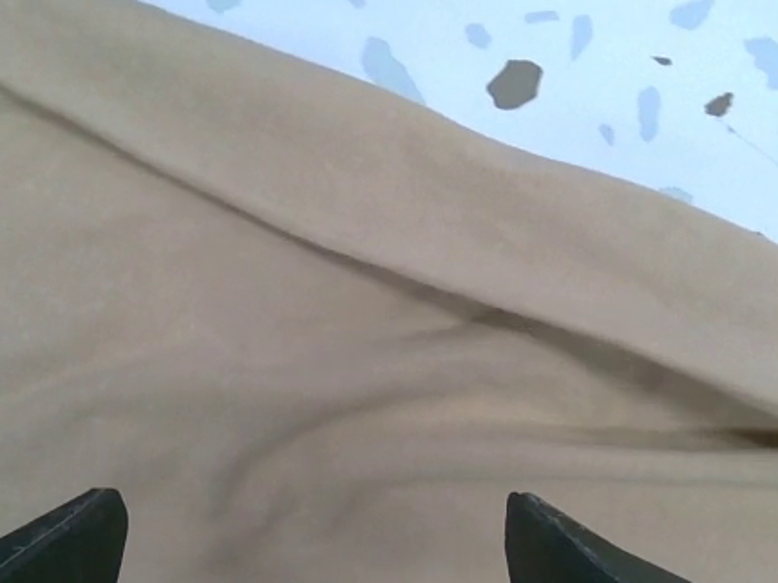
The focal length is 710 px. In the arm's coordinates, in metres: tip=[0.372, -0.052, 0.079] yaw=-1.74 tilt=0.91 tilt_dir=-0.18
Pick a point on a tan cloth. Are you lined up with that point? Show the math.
Tan cloth: pixel (113, 243)
Going straight down, the gripper lands at: (318, 489)
Error right in the picture ≈ -0.063 m
Error up in the picture ≈ 0.074 m
Picture right, in the arm's axes = (cos(yaw), sin(yaw)) = (cos(-1.74), sin(-1.74)) = (-0.168, -0.986)
Picture up, in the arm's axes = (-sin(yaw), cos(yaw)) = (0.986, -0.168)
Move = error right × picture right + error up × picture up = -0.063 × (-0.168, -0.986) + 0.074 × (0.986, -0.168) = (0.084, 0.050) m
Target = tip + move = (0.372, -0.052) + (0.084, 0.050) = (0.456, -0.002) m
Length of the move = √(0.084² + 0.050²) = 0.098 m
Lined up (within 0.02 m)? 0.098 ≥ 0.02, so no
